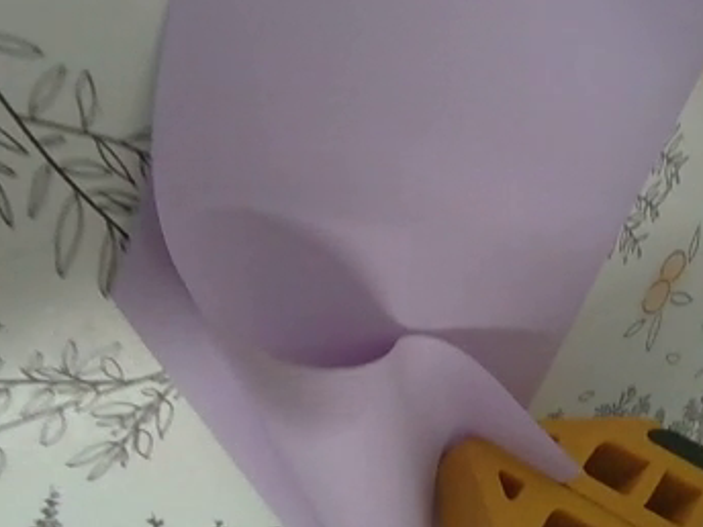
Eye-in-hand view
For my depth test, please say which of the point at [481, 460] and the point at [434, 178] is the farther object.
The point at [481, 460]

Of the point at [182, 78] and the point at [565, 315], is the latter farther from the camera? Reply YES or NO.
YES

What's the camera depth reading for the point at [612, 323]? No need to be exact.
18 cm

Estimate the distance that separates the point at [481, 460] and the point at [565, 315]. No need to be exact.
4 cm

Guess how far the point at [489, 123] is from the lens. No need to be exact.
13 cm

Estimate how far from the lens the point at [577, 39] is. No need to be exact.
13 cm

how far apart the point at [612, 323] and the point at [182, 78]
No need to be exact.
12 cm

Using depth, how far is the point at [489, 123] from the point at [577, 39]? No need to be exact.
2 cm

